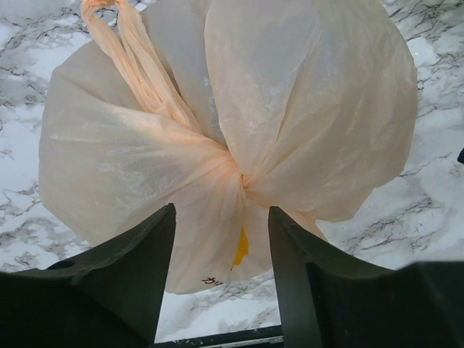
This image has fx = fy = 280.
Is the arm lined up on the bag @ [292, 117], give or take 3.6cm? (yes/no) no
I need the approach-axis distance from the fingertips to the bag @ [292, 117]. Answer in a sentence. The gripper's remaining advance to be level with the bag @ [292, 117] is 3.8cm.
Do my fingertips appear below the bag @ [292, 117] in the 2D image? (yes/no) Yes.
